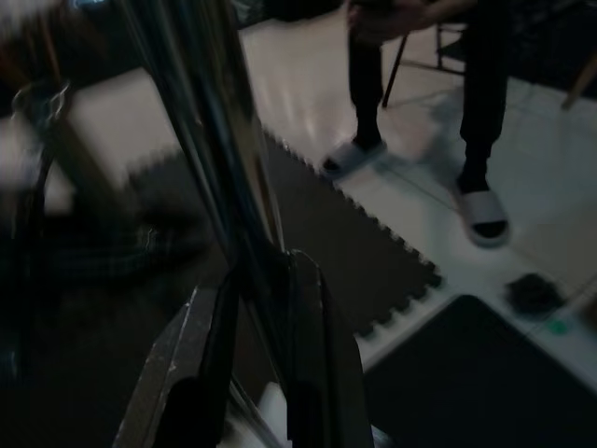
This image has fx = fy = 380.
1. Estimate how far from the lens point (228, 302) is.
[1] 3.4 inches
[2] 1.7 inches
1
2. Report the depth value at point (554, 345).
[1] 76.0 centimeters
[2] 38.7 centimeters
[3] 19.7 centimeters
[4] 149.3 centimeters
1
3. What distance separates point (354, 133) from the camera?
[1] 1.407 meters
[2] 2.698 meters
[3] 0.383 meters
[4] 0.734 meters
1
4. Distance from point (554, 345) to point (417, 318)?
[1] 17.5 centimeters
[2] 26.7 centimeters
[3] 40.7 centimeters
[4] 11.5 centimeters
2
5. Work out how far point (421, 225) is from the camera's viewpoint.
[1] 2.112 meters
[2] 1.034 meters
2
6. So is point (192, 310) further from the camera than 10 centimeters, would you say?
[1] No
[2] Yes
1
